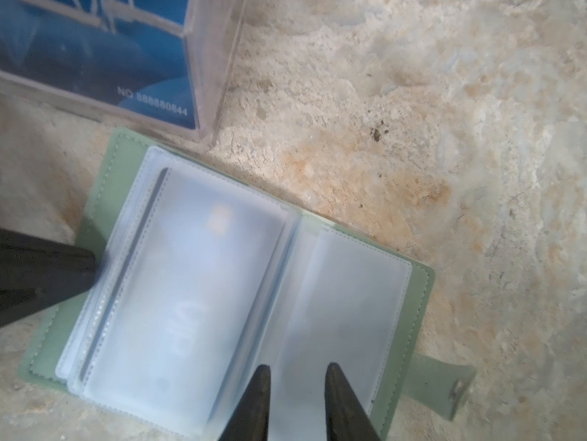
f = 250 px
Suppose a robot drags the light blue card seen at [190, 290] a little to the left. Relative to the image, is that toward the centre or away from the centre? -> away from the centre
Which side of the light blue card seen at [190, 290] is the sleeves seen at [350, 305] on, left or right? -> right
